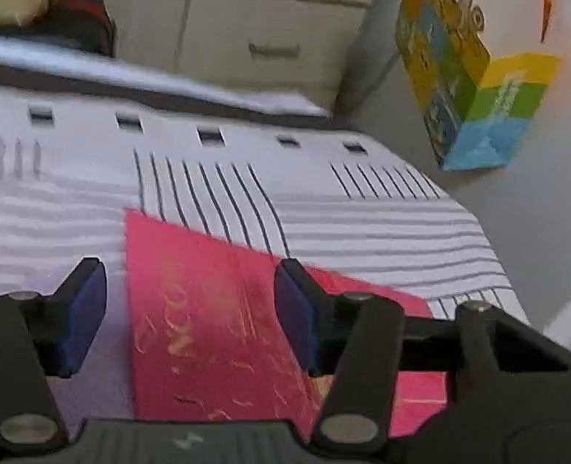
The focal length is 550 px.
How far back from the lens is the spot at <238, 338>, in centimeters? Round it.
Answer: 18
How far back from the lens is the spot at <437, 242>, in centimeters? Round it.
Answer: 33
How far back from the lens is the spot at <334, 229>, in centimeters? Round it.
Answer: 31
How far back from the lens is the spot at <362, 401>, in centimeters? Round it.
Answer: 7
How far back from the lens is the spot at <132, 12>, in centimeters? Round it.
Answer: 81
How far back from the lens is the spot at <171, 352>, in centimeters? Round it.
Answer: 16
